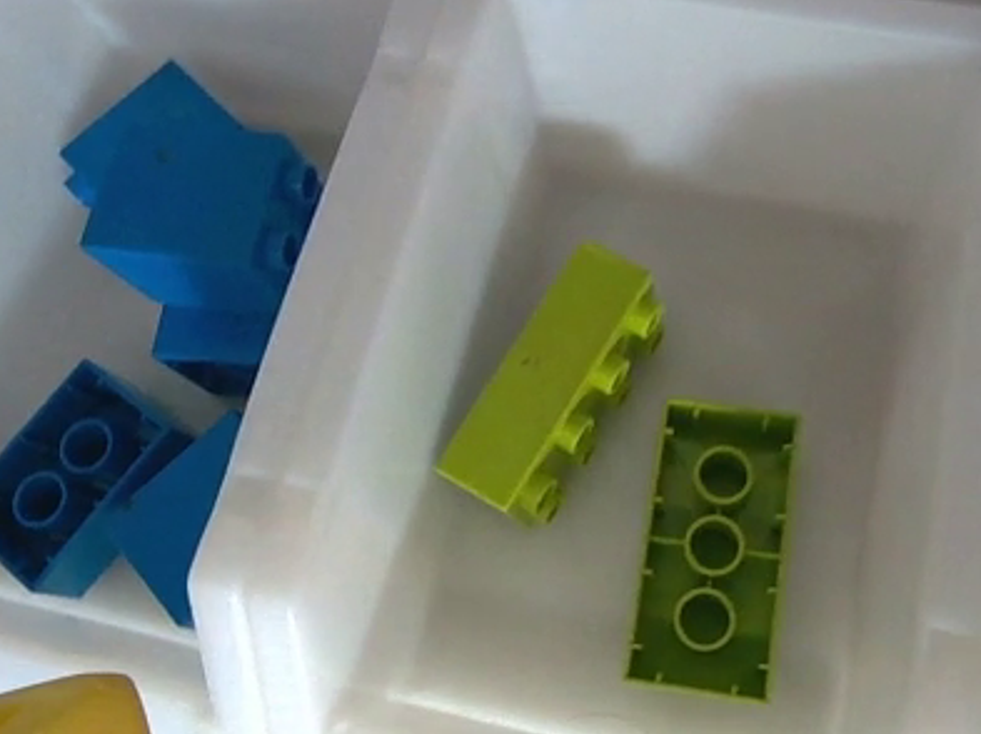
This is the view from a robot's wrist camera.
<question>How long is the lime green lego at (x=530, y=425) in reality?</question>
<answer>around 2.5 inches</answer>
